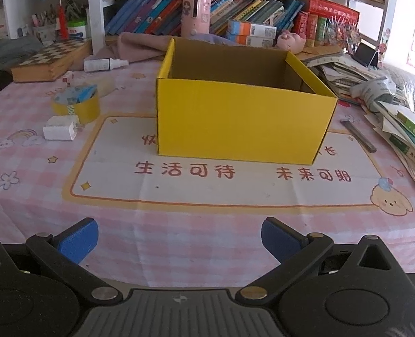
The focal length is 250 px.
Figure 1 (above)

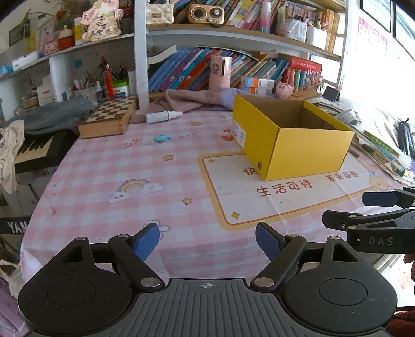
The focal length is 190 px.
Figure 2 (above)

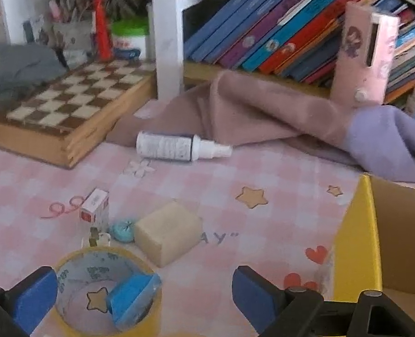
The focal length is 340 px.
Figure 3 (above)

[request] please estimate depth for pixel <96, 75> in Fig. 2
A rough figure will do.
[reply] 77 cm.
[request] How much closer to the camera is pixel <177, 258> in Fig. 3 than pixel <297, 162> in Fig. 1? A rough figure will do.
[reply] 6 cm.
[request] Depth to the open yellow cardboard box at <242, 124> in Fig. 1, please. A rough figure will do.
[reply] 33 cm.
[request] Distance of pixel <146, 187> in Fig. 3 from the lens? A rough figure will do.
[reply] 40 cm.
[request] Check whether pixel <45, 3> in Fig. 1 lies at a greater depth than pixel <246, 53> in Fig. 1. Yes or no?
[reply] Yes.
